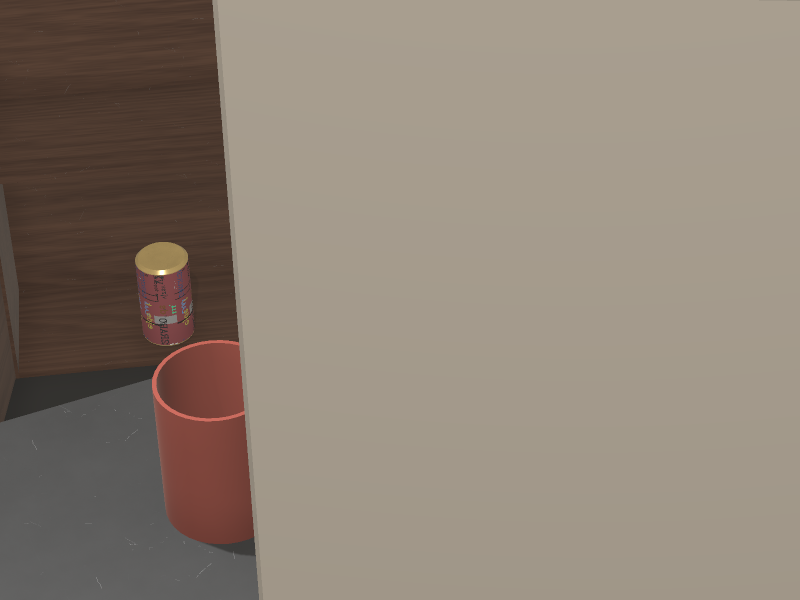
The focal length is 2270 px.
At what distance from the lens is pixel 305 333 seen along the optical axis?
1029 millimetres

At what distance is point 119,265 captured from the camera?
296.1cm

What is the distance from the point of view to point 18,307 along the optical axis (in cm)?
293.0

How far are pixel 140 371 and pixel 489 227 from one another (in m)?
1.90

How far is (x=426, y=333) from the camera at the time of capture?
1025 millimetres

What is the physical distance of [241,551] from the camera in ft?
5.13

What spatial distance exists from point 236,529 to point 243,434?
85 mm

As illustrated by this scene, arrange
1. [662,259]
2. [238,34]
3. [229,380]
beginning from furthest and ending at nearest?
1. [229,380]
2. [662,259]
3. [238,34]

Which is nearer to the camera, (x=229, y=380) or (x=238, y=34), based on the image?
(x=238, y=34)

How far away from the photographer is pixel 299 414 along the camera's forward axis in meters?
1.06

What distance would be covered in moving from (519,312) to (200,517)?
592mm

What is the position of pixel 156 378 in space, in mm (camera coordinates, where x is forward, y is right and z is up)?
(1532, -165, -53)

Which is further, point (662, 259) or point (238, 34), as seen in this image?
point (662, 259)

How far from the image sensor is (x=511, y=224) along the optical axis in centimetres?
98.3

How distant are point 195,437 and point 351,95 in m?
0.60

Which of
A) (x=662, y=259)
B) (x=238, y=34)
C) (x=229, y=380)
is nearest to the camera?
(x=238, y=34)

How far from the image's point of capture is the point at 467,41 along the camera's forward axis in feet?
3.04

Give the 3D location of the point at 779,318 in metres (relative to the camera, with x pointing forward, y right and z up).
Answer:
(1.007, 0.169, -0.008)

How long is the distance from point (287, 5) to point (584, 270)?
0.18m

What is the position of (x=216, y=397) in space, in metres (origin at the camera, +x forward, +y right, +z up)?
(1.591, -0.129, -0.068)

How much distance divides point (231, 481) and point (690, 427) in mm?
547

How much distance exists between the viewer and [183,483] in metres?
1.54
